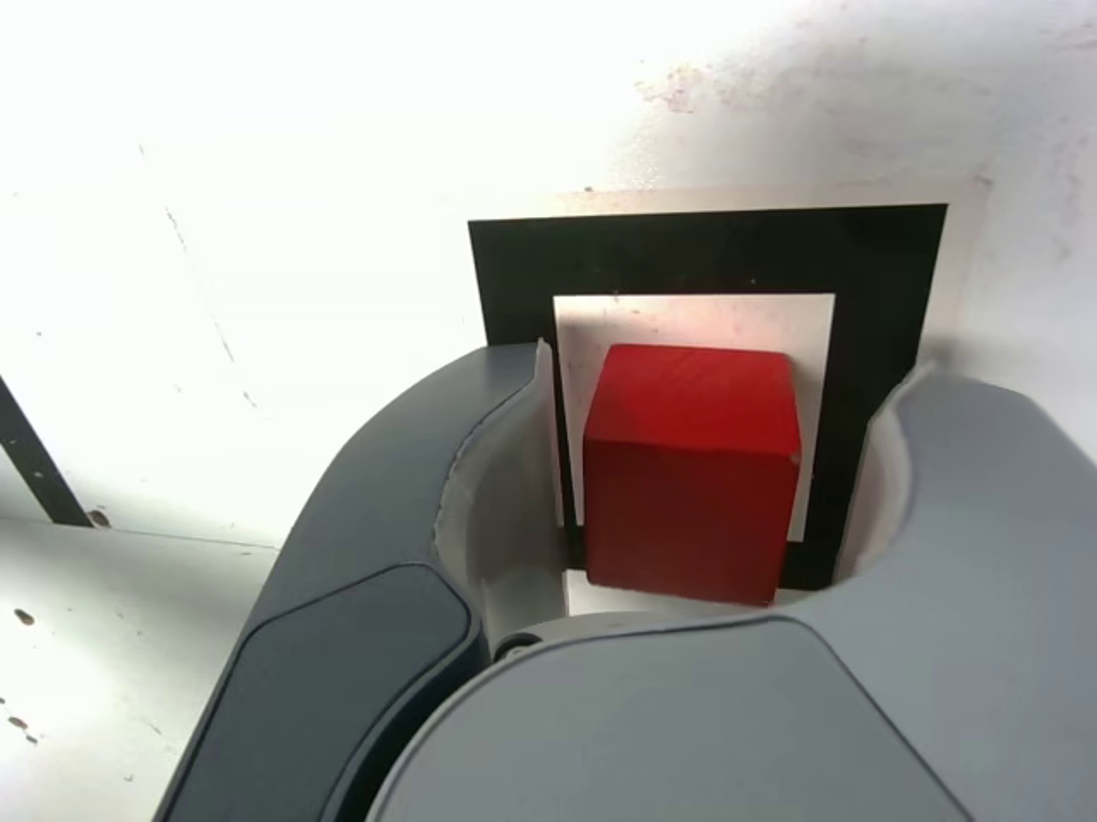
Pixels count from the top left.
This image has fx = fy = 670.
check: width of the red cube < 2 centimetres? (Y/N) N
Estimate the camera's range to the red cube. Use cm. Leave out the unit. 12.5
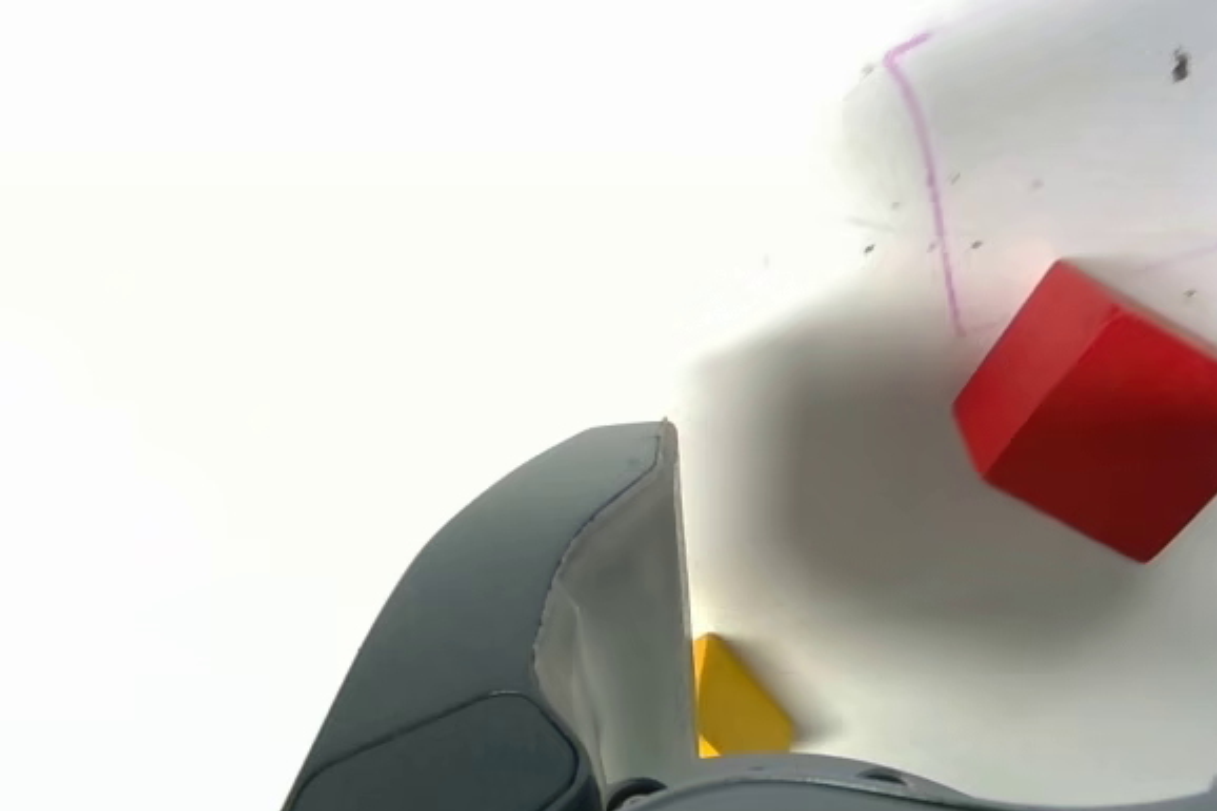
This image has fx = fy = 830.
Estimate the camera's range to the red cube. Use cm. Leave out the unit. 15.2
